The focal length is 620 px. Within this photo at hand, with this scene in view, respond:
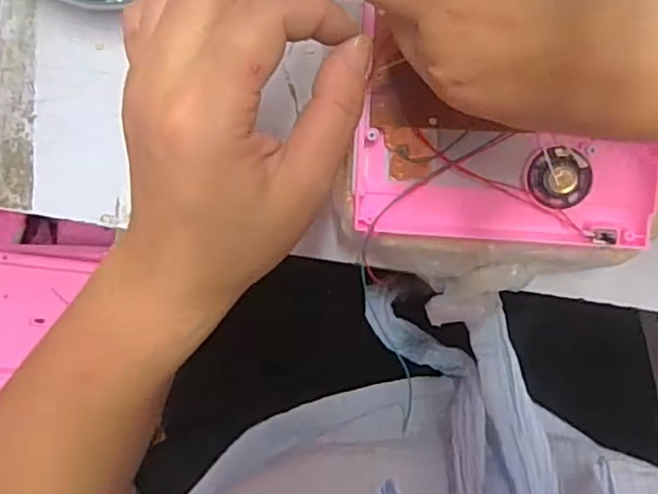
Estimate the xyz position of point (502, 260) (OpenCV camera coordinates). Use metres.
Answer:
(0.082, 0.005, 0.294)

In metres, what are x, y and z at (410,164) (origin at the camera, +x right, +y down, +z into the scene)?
(0.039, -0.041, 0.290)

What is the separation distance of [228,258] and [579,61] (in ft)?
0.432

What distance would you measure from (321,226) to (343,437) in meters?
0.108

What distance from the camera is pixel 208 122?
186mm

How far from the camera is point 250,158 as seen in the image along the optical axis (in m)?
0.201

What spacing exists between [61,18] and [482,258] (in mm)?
254

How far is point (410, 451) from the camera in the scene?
0.297 metres

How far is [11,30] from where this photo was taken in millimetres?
326

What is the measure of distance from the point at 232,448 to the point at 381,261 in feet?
0.517

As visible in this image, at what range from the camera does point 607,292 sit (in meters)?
0.327

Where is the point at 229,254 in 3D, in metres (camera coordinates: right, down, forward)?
(-0.035, 0.001, 0.219)

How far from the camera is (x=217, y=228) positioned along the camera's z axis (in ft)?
0.686

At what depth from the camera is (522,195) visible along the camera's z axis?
11.14 inches

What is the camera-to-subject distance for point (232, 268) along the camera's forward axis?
225mm

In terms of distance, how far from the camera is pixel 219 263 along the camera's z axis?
0.220 m
